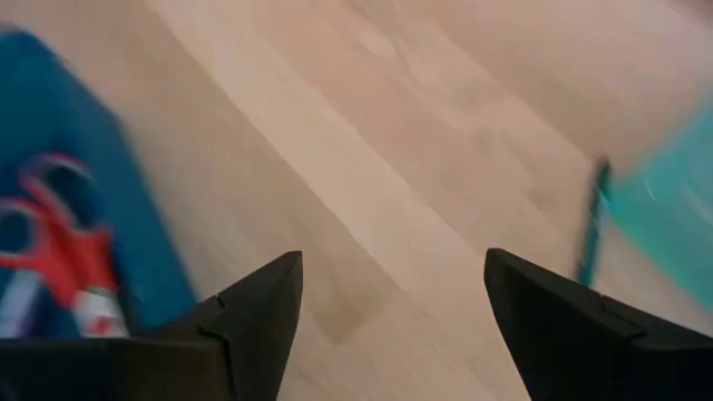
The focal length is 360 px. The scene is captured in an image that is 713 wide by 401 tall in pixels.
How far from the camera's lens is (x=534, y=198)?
21.0 centimetres

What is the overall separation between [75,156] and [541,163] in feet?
0.956

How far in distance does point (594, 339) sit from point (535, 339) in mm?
18

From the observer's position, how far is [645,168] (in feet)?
0.693

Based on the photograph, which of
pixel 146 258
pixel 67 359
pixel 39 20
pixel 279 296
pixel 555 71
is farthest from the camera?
pixel 39 20

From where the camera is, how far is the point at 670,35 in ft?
0.779

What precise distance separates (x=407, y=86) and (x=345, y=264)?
0.399ft

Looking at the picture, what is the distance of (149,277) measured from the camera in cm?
17.3

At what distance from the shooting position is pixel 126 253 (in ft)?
0.536

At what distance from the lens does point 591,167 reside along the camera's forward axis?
21.4cm

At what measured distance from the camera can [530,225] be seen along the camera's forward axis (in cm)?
20.6

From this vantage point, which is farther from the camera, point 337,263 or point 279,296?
point 337,263

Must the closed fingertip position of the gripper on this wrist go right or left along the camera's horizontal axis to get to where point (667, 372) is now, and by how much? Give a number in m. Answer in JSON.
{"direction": "right", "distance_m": 0.033}

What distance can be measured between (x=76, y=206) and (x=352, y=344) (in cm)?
18.4

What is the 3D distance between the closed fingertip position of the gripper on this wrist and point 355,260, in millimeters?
98

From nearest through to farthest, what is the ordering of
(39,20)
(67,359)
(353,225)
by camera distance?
1. (67,359)
2. (353,225)
3. (39,20)

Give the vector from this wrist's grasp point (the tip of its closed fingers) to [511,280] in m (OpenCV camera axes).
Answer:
(0.028, 0.001, -0.020)

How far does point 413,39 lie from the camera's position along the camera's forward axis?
246 millimetres

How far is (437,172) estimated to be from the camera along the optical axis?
218 mm

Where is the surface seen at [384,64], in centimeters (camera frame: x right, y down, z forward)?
(1.8, -9.2, 24.2)

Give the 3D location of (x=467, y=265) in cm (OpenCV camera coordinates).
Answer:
(6.1, 3.6, 20.1)

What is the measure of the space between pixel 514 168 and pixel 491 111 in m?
0.040

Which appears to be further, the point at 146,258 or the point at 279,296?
the point at 146,258

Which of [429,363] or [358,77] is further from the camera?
[358,77]

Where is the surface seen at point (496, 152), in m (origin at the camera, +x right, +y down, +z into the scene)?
(0.084, -0.030, 0.220)

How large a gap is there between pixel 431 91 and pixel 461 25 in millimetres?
57

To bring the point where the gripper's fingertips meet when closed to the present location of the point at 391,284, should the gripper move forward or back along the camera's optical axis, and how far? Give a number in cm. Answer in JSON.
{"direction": "forward", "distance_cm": 9.1}
